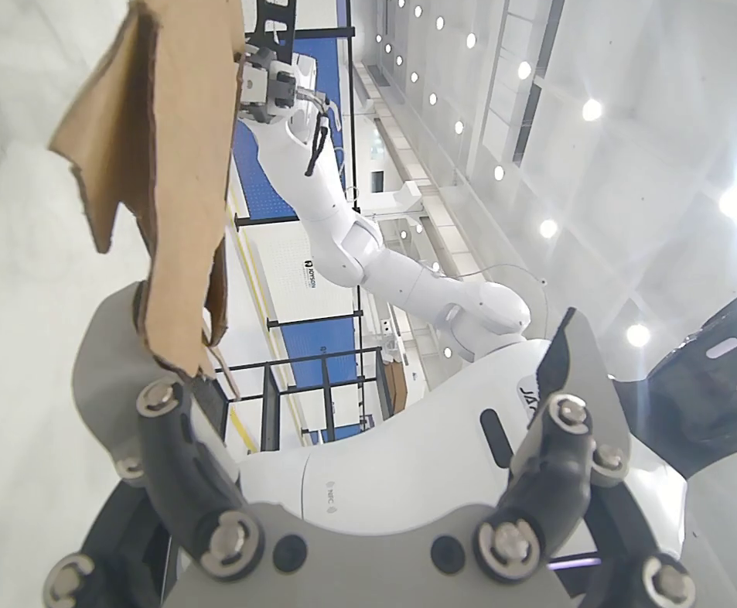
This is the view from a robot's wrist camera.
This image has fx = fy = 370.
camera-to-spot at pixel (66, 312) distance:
0.31 meters
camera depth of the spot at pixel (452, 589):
0.05 meters
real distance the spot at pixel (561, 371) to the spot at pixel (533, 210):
5.46 meters
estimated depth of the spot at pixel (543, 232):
4.81 meters
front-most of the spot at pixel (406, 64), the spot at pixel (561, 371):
The spot at pixel (561, 371)
